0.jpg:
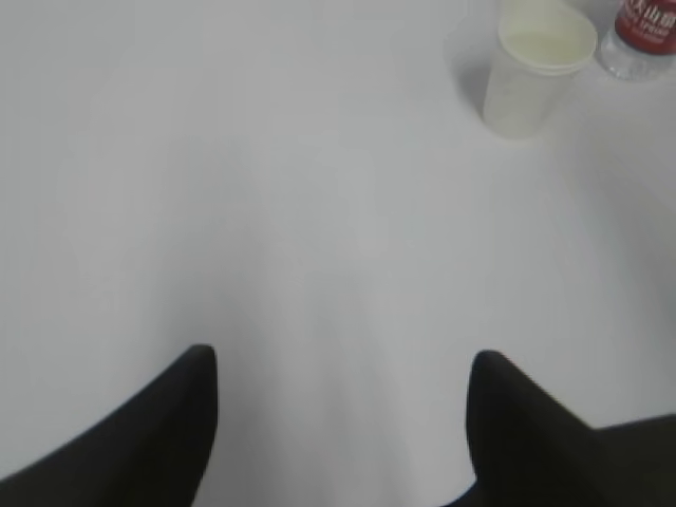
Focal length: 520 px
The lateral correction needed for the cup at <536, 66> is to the right.
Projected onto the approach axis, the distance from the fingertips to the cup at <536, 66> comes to 0.295 meters.
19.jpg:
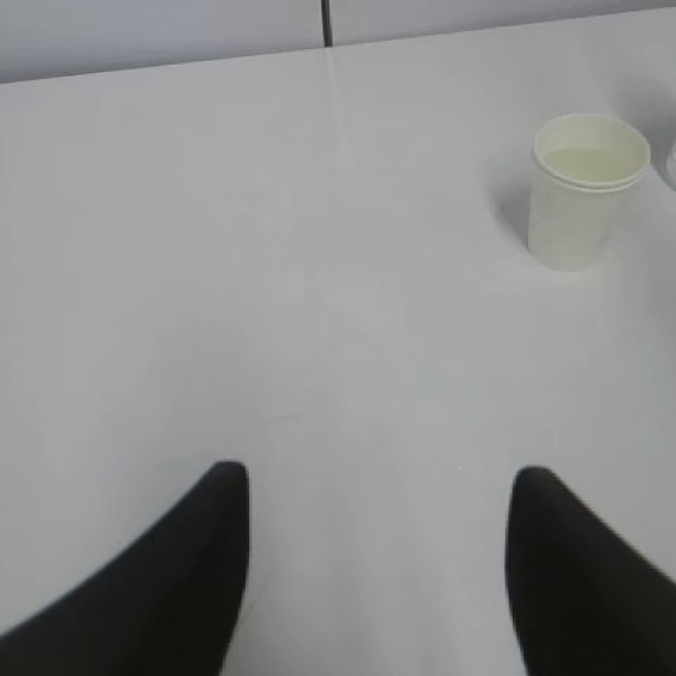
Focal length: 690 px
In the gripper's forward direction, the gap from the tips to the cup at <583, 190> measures 0.305 meters.
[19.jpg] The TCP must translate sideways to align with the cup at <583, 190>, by 0.117 meters right.
